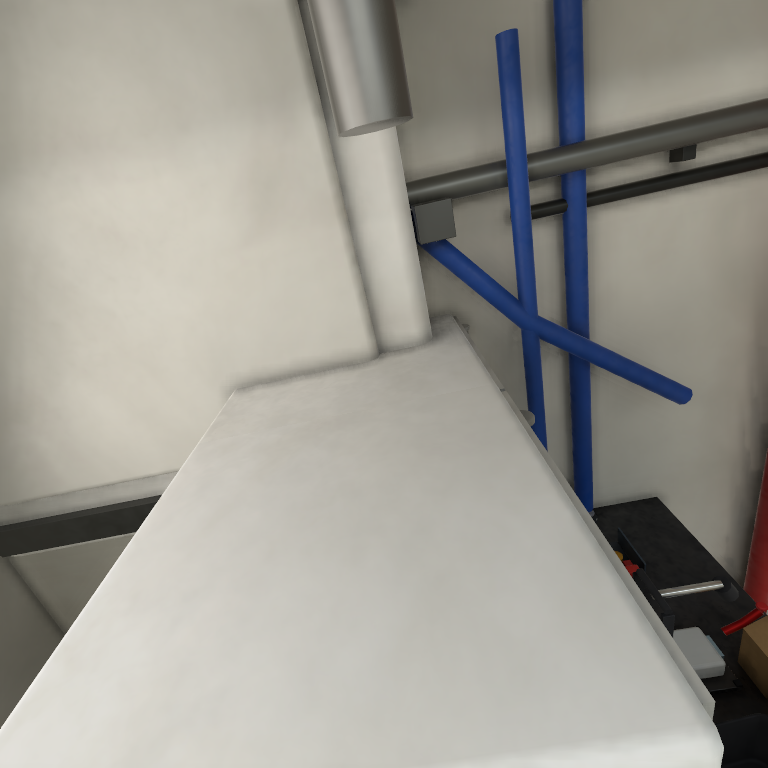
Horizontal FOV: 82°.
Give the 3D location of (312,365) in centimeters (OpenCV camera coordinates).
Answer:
(-16.0, -4.1, 97.6)

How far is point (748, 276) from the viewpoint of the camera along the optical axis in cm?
115.6

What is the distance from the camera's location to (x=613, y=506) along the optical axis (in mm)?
1445

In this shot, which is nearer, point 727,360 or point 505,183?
point 505,183

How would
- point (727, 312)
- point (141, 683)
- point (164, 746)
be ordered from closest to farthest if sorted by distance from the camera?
point (164, 746), point (141, 683), point (727, 312)

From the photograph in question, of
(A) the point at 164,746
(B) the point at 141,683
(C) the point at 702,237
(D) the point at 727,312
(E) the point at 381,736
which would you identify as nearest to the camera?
(E) the point at 381,736

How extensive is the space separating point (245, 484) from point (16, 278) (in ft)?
2.303

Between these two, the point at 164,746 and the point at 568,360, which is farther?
the point at 568,360

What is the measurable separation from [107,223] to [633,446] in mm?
1500

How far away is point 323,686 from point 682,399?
1.202 metres

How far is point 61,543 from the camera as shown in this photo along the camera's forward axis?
1169 mm

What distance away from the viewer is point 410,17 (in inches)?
36.12

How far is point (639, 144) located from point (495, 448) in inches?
32.47

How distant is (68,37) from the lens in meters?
0.729

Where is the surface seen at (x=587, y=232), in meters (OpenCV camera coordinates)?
(0.513, -0.382, 1.101)

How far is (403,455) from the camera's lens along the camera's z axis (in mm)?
607

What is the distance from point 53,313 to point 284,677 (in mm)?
915

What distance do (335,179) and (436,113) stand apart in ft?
1.128

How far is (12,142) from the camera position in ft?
2.586

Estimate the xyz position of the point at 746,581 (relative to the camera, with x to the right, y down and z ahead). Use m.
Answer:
(1.243, 0.677, 1.497)

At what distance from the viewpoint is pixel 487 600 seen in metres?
0.378

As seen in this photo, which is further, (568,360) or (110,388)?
(568,360)

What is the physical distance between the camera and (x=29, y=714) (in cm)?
37.2
